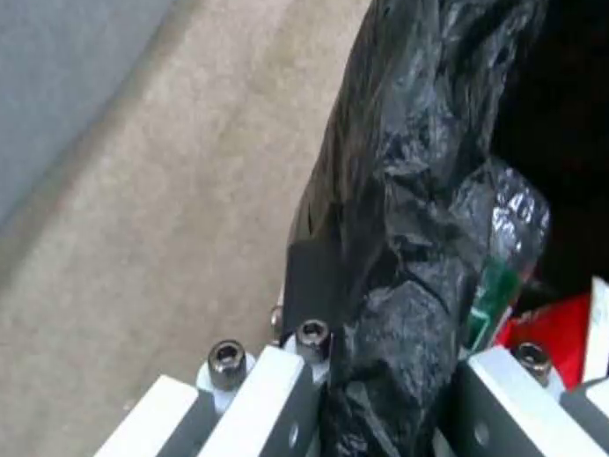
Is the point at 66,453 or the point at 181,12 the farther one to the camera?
the point at 181,12

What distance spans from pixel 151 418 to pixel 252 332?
13.97 inches

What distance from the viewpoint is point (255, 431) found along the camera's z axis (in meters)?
0.075

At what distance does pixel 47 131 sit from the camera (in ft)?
1.384

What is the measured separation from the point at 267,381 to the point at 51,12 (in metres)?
0.384

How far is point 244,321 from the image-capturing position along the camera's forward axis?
43.3cm

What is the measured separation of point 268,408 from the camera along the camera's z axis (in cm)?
7.9

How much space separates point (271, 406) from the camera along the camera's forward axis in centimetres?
7.9

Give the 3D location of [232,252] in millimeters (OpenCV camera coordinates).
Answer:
(-75, 19, 457)

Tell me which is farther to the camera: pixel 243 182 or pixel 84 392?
pixel 243 182

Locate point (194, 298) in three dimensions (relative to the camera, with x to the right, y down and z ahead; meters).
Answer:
(-0.110, 0.053, 0.433)

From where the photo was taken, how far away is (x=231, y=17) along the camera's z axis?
57.3 cm

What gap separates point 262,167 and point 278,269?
3.79 inches

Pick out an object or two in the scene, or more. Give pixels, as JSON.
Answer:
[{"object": "red-and-white packet", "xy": [561, 335]}, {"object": "green label", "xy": [494, 293]}]

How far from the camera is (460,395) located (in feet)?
0.289

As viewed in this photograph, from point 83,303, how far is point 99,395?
0.069 metres

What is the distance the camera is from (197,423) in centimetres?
8.5

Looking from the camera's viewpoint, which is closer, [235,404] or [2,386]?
[235,404]
